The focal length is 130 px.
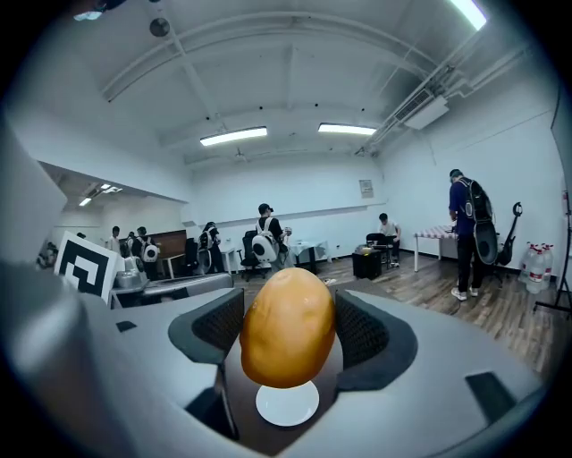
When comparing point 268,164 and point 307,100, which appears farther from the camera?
point 268,164

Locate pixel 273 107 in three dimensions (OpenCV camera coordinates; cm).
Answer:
(-28.8, -243.0, 233.4)

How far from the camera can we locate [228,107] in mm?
2135

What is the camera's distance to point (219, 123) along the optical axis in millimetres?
2402

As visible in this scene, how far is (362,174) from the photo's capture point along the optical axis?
13.041ft

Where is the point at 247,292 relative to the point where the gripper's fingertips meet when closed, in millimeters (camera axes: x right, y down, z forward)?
(-830, 1387, 2527)

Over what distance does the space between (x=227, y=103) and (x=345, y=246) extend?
4744 millimetres

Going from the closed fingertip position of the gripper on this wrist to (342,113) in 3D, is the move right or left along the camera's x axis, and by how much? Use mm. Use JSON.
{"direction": "right", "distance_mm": 1307}

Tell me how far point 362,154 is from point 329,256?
11.622 ft

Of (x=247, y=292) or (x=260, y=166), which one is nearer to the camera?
(x=247, y=292)

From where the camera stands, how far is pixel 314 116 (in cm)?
264.6

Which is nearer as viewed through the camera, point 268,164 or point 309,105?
point 309,105

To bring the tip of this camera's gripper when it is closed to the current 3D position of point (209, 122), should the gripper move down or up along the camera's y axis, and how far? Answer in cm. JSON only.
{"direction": "up", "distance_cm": 231.1}

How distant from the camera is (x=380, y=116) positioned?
8.152 ft

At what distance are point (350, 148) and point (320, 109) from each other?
5.725 ft

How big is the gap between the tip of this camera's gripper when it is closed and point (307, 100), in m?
3.360

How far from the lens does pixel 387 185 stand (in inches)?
149.34

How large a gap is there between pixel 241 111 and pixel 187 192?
2796mm

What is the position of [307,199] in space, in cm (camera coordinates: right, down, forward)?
(62.4, -70.9, 396.1)

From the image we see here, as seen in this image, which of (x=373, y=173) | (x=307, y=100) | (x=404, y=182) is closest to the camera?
(x=307, y=100)

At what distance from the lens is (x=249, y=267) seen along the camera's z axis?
153.81 inches

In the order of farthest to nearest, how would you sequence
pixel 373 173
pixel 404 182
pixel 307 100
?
pixel 373 173
pixel 404 182
pixel 307 100

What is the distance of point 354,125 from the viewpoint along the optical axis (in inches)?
88.32

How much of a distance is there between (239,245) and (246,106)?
3565 mm

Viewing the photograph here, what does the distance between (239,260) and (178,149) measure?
365.2 cm

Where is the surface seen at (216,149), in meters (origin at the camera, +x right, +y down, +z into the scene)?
(-1.983, -2.095, 3.328)

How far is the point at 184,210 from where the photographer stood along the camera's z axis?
363.9 cm
